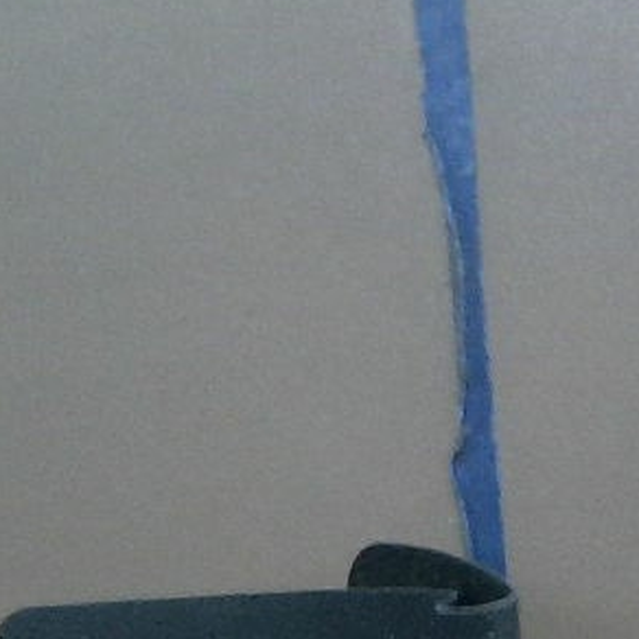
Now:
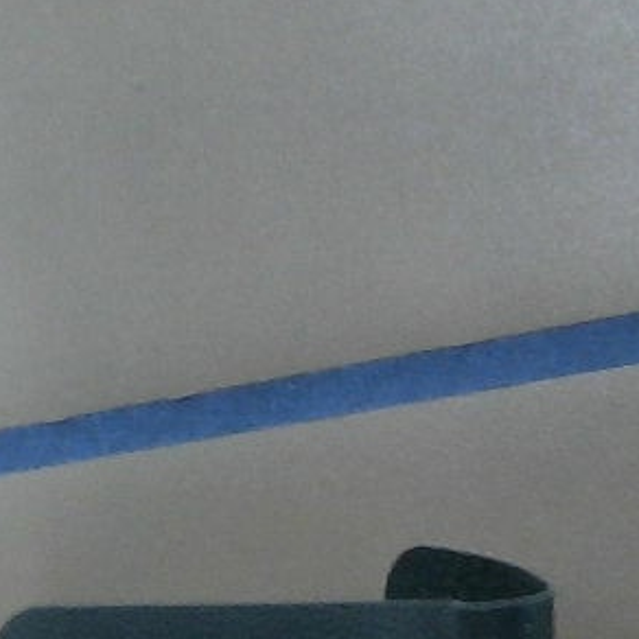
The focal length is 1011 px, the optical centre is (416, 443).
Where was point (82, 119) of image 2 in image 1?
out of view
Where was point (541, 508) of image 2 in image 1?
out of view
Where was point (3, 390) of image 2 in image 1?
out of view
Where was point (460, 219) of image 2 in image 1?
out of view
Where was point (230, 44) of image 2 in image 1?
out of view
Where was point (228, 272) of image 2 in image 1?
out of view
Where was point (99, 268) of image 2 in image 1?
out of view
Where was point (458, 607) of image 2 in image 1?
moved
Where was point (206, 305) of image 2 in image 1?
out of view
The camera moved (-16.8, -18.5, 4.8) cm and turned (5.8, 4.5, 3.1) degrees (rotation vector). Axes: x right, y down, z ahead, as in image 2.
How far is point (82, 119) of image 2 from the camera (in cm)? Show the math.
Same point in image 1: out of view, so can't triangulate
Estimated depth ≈ 22.3 cm
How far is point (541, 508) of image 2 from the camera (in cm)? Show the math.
Same point in image 1: out of view, so can't triangulate
Estimated depth ≈ 19.4 cm
